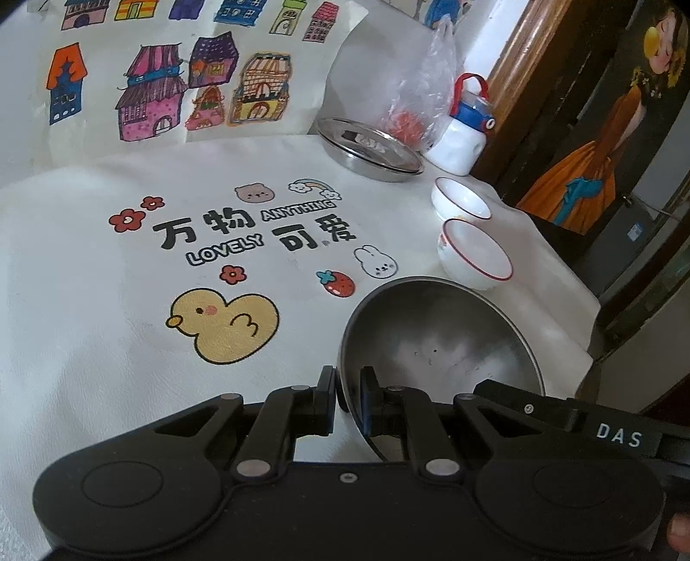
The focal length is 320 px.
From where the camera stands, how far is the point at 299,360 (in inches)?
7.65

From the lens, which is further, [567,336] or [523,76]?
[523,76]

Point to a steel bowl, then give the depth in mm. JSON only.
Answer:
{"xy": [436, 341], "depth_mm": 192}

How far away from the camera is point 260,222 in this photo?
267 millimetres

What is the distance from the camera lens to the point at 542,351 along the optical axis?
29.3cm

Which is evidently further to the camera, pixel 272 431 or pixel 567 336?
pixel 567 336

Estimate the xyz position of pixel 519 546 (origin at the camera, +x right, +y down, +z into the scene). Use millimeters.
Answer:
(28, 41, 35)

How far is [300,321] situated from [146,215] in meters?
0.157

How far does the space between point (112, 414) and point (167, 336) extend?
2.33 inches

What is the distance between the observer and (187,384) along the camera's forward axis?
0.512 feet

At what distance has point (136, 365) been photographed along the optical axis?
149 millimetres

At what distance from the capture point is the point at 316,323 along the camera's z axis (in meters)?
0.219

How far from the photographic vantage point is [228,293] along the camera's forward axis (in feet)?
0.678

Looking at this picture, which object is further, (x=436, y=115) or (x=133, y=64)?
(x=436, y=115)

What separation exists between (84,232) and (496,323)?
0.304 metres

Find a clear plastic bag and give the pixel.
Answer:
[414,108]

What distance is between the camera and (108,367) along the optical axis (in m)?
0.140

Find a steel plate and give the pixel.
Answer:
(367, 149)

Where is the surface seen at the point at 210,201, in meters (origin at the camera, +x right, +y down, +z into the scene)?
(-0.123, -0.086, 0.261)

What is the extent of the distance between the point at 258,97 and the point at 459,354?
0.366 metres
